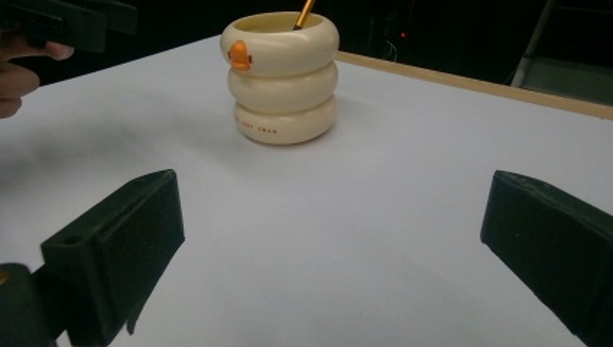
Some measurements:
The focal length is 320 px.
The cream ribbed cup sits 25.2 cm from the camera.
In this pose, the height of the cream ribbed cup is 9.8 cm.
